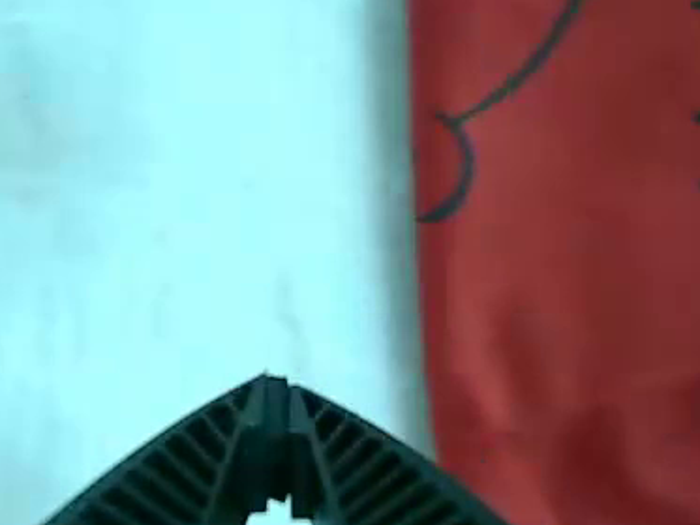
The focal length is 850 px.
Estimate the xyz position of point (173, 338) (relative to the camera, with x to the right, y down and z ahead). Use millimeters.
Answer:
(-42, 18, 202)

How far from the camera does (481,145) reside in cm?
19.2

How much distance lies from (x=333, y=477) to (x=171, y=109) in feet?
0.381

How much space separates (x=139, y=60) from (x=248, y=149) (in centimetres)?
3.2

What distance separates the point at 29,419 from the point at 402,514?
0.133 meters

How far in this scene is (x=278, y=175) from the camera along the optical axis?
199 mm

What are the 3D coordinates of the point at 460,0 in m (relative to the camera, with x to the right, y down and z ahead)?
(0.024, -0.057, 0.189)

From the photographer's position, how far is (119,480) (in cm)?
10.2

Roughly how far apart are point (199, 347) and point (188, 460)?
0.093 metres

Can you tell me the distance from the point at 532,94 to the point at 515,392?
67 mm

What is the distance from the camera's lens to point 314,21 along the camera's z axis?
0.196m

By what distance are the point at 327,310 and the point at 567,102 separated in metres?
0.072

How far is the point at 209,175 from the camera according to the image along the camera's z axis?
19.8cm

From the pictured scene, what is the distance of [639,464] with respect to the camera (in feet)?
0.635

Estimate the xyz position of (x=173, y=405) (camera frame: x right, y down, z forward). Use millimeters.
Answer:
(-43, 35, 204)

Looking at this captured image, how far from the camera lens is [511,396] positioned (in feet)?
0.638

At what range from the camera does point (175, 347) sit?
0.202 metres

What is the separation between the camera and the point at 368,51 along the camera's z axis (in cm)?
19.7
